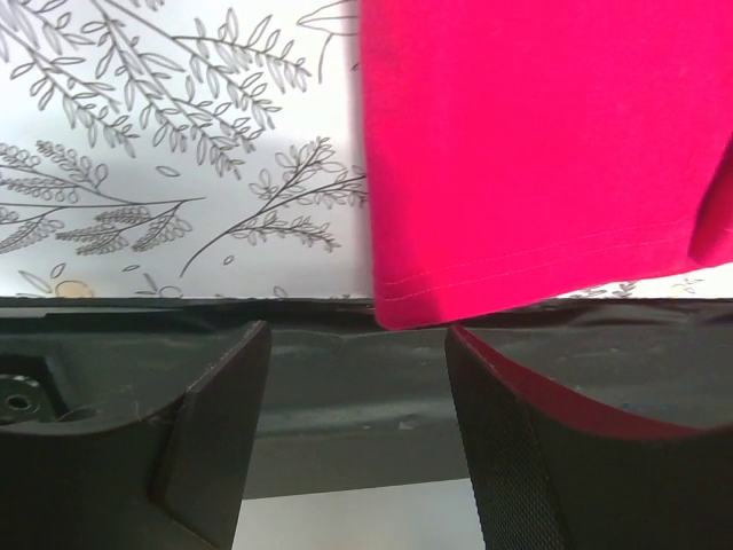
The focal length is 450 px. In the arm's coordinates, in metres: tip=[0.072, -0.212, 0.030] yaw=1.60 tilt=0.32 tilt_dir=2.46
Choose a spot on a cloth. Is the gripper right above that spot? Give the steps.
Cloth: pixel (545, 138)
Going straight down, the gripper lands at: (343, 298)
Offset right in the image ~ 0.061 m
Offset up in the image ~ 0.059 m
Image right, in the arm's axes = (cos(yaw), sin(yaw)) = (cos(1.60), sin(1.60)) = (-0.029, 1.000)
Image up, in the arm's axes = (-sin(yaw), cos(yaw)) = (-1.000, -0.029)
Move = offset right * image right + offset up * image up = 0.061 * (-0.029, 1.000) + 0.059 * (-1.000, -0.029) = (-0.061, 0.059) m
New position = tip + move = (0.072, -0.212) + (-0.061, 0.059) = (0.011, -0.153) m
Distance to move = sqrt((-0.061)**2 + 0.059**2) = 0.085 m
Lined up (within 0.02 m)? 0.085 >= 0.02, so no
